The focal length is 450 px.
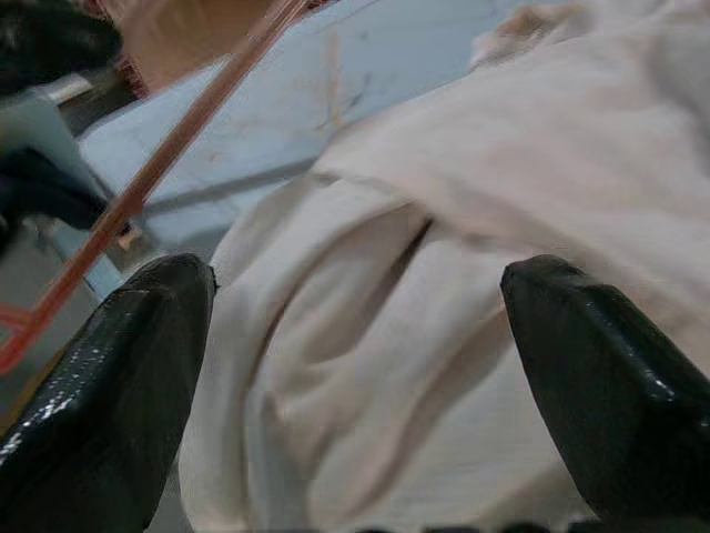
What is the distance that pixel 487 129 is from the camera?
0.464 ft

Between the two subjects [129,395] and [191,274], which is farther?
[191,274]

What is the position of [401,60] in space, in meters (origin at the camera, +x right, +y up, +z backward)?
(0.034, 0.144, -0.322)

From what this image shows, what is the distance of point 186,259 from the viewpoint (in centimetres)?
9.7

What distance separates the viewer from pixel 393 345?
11.3 centimetres

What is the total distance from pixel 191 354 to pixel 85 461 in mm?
31

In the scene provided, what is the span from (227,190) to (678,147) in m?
0.208

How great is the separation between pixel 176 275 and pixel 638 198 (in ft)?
0.400

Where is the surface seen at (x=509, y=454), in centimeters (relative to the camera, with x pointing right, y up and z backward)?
(3.3, -4.1, -9.6)

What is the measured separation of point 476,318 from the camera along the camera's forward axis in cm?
10.9

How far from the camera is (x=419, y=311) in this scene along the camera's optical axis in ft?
0.375

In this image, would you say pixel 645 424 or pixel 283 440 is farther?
pixel 283 440

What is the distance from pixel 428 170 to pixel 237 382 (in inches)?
3.12

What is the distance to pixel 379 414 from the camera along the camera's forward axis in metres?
0.108

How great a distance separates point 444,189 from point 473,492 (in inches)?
2.97

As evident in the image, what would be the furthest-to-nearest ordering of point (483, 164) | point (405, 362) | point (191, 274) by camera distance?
1. point (483, 164)
2. point (405, 362)
3. point (191, 274)

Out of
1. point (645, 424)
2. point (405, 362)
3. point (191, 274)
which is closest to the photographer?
point (645, 424)

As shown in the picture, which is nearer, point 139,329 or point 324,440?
point 139,329

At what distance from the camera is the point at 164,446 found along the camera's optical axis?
0.073 meters

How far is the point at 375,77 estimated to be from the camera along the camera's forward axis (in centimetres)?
31.3

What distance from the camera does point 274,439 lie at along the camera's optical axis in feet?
0.375

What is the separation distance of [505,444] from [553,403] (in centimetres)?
2.0

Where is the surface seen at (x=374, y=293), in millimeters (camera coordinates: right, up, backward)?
(6, -8, -124)
